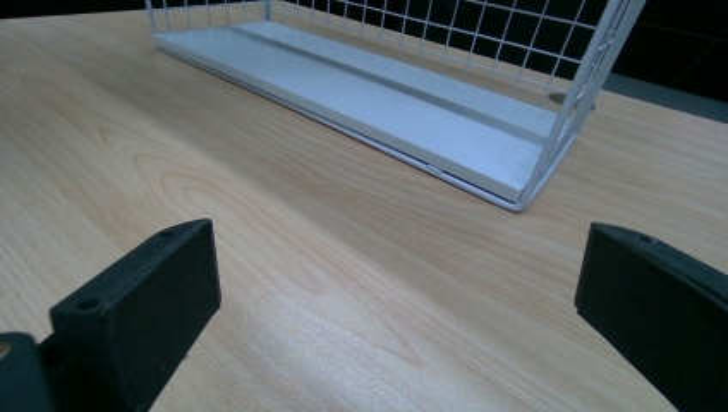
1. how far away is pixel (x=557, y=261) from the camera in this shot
192mm
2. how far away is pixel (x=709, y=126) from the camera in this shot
393mm
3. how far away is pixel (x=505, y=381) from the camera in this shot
136mm
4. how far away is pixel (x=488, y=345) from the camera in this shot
148mm
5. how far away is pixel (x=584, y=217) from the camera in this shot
229mm
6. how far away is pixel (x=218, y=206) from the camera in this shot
198mm
